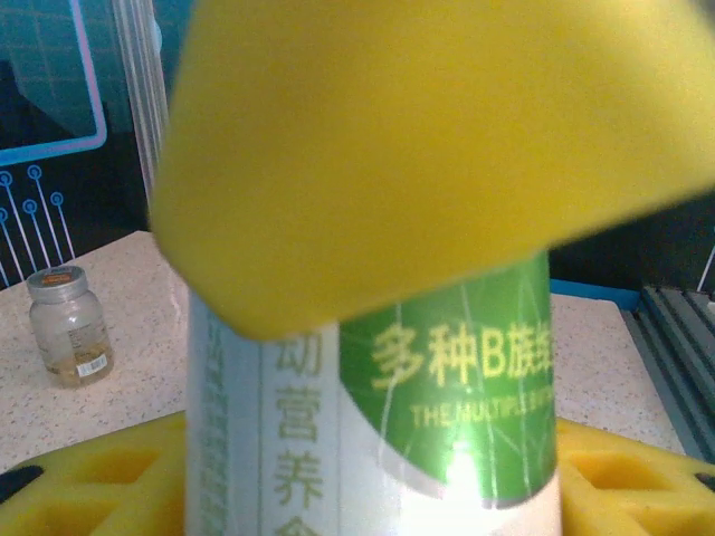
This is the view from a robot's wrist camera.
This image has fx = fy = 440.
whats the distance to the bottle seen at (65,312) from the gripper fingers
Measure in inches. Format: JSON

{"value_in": 13.3}

